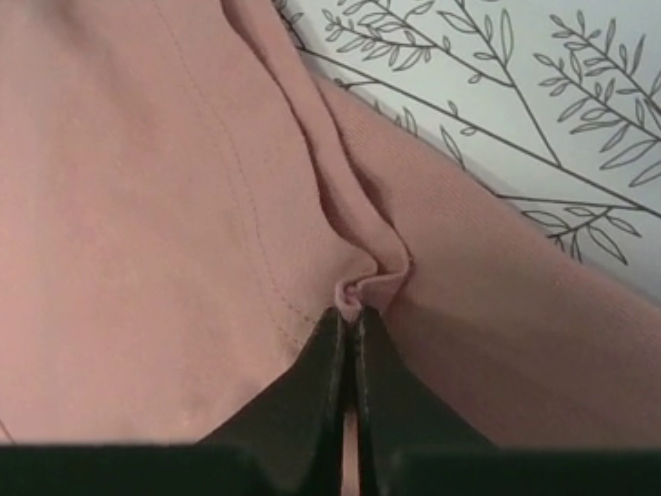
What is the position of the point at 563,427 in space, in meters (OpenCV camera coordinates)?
(0.044, 0.034, 0.133)

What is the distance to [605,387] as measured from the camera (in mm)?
127

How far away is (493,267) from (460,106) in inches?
1.30

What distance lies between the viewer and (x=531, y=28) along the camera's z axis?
13.1cm

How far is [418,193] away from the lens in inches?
5.75

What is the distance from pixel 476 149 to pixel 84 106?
0.119 meters

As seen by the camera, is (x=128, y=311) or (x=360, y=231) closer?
(x=360, y=231)

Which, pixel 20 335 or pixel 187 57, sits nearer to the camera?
pixel 187 57

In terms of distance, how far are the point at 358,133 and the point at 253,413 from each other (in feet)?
0.258

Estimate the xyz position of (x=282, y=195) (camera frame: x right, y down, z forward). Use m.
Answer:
(-0.011, -0.012, 0.163)

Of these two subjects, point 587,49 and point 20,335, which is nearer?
point 587,49

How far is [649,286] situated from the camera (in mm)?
123

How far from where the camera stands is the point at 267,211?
0.546 feet

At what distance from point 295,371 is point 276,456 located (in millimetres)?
32

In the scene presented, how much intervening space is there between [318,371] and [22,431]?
17.4 centimetres

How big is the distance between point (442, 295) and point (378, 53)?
0.175 feet

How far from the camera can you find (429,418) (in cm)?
8.8

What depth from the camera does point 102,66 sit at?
7.78 inches

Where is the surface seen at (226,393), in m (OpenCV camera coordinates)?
(-0.026, 0.037, 0.183)

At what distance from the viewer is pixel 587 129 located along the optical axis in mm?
127

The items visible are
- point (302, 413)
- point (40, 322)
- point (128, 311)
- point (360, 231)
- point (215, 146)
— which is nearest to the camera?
point (302, 413)

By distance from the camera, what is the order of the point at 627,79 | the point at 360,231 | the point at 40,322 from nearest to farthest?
the point at 627,79 → the point at 360,231 → the point at 40,322

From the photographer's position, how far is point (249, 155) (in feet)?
0.554
